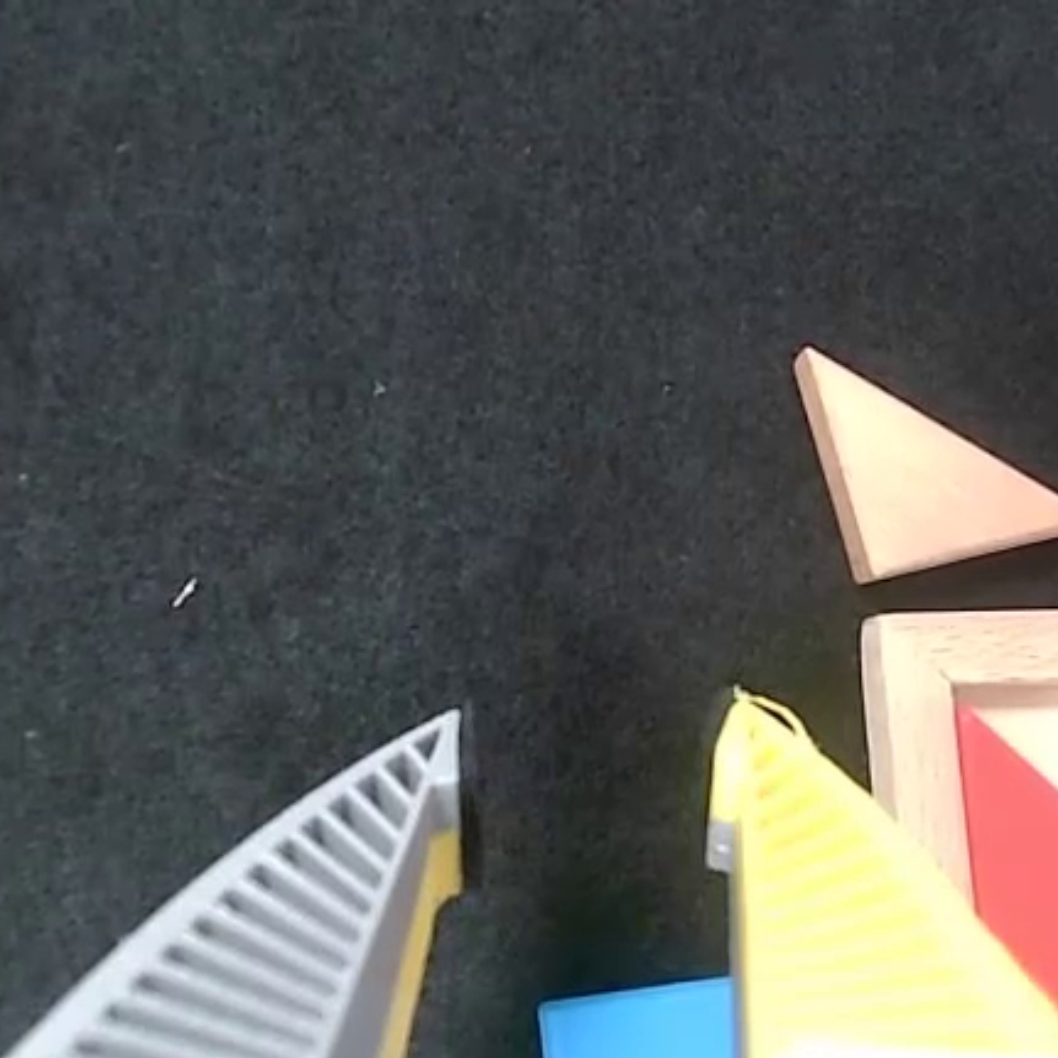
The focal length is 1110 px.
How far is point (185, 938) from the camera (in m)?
0.092
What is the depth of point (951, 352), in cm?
17.0
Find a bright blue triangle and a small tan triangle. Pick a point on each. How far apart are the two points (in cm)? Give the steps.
Bright blue triangle: pixel (637, 1056), depth: about 14.1 cm
Small tan triangle: pixel (926, 501), depth: about 15.6 cm
Offset in the image plane: about 8.2 cm
Depth offset = 15.6 - 14.1 = 1.5 cm
Total distance = sqrt(offset in the image plane^2 + depth offset^2) = sqrt(8.2^2 + 1.5^2) = 8.3 cm
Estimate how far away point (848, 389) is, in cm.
15.9
